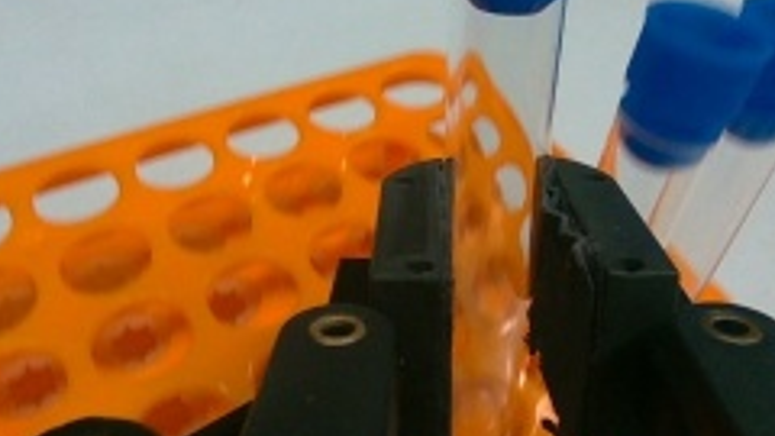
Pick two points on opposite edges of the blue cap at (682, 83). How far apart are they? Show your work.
Actual size ~ 1.4 cm
Edges: (632, 58), (733, 109)
Size in the image = sqrt((733 - 632)**2 + (109 - 58)**2) = 113 px
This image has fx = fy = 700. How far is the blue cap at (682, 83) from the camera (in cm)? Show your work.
Depth = focal length * actual size / size in the image = 700 * 1.4 / 113 = 8.7 cm
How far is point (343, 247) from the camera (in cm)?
15.6
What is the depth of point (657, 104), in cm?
9.2
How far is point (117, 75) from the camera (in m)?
0.269
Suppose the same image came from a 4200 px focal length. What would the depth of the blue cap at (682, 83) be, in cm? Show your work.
Depth = focal length * actual size / size in the image = 4200 * 1.4 / 113 = 52.0 cm
